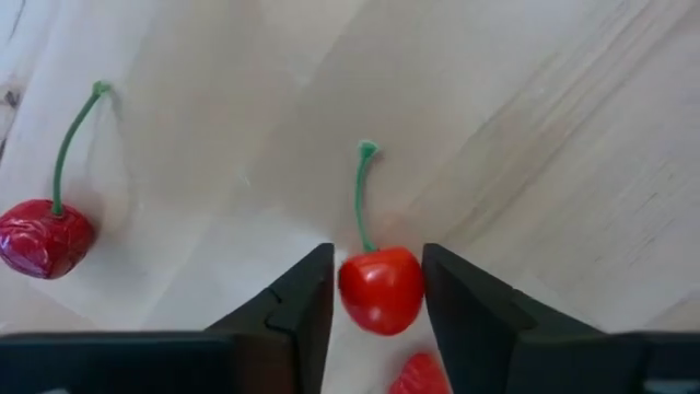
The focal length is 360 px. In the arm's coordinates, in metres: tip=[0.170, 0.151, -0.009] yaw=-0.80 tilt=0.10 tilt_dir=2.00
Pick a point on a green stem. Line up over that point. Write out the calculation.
Green stem: pixel (101, 87)
Spot straight below the gripper: (385, 262)
Error right in the picture: about -0.083 m
Error up in the picture: about 0.053 m
Picture right, in the arm's axes = (cos(yaw), sin(yaw)) = (cos(-0.80), sin(-0.80)) = (0.697, -0.717)
Picture up, in the arm's axes = (-sin(yaw), cos(yaw)) = (0.717, 0.697)
Move = error right * picture right + error up * picture up = -0.083 * (0.697, -0.717) + 0.053 * (0.717, 0.697) = (-0.020, 0.096) m
Target = tip + move = (0.170, 0.151) + (-0.020, 0.096) = (0.150, 0.247) m
Distance to move = sqrt((-0.020)^2 + 0.096^2) = 0.098 m
Lined up to begin with (within 0.02 m)? 0.098 >= 0.02, so no
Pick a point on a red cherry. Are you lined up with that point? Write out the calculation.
Red cherry: pixel (47, 240)
Spot straight below the gripper: (385, 262)
Error right in the picture: about -0.100 m
Error up in the picture: about 0.009 m
Picture right, in the arm's axes = (cos(yaw), sin(yaw)) = (cos(-0.80), sin(-0.80)) = (0.697, -0.717)
Picture up, in the arm's axes = (-sin(yaw), cos(yaw)) = (0.717, 0.697)
Move = error right * picture right + error up * picture up = -0.100 * (0.697, -0.717) + 0.009 * (0.717, 0.697) = (-0.063, 0.078) m
Target = tip + move = (0.170, 0.151) + (-0.063, 0.078) = (0.107, 0.229) m
Distance to move = sqrt((-0.063)^2 + 0.078^2) = 0.100 m
Lined up (within 0.02 m)? 0.100 >= 0.02, so no
